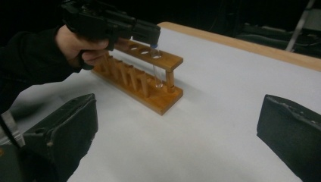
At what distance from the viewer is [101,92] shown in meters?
0.36

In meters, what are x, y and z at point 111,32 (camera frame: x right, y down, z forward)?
(-0.067, -0.081, 0.228)

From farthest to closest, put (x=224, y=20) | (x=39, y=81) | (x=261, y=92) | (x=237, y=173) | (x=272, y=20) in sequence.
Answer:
(x=272, y=20), (x=224, y=20), (x=261, y=92), (x=39, y=81), (x=237, y=173)

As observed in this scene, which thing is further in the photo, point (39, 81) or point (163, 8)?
point (163, 8)

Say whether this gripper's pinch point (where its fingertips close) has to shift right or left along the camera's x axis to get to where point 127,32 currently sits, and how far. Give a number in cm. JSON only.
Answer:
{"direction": "left", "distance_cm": 5.6}

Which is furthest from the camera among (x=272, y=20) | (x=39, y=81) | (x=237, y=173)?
(x=272, y=20)

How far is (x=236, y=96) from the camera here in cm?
31.5

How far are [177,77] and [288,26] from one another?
206.0 cm

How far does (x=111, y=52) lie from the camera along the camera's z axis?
0.49 metres

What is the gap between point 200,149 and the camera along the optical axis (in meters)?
0.24

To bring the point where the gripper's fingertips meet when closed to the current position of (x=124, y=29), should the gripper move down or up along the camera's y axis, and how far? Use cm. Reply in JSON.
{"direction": "up", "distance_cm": 9.6}

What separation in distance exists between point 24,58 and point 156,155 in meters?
0.25

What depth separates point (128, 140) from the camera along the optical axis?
26.3 centimetres

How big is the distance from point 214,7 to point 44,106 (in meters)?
1.47

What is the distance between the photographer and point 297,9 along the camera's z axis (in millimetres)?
1655

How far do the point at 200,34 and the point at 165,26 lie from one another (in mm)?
160

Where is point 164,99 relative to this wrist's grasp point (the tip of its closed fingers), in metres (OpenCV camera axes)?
(-0.002, 0.008, 0.192)

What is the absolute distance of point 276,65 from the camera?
1.235 feet

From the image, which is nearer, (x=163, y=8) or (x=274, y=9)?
(x=163, y=8)

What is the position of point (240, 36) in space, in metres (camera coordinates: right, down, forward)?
(0.896, -0.613, 1.818)

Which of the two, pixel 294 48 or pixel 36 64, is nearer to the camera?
pixel 36 64

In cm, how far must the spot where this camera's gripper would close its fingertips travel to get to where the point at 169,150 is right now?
15.5

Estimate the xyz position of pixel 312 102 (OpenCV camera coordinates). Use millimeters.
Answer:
(268, 20, 287)

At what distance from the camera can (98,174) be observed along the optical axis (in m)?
0.23

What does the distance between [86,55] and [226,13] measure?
1.57 meters

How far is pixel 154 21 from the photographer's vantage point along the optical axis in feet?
5.23

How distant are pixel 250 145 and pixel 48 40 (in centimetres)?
33.8
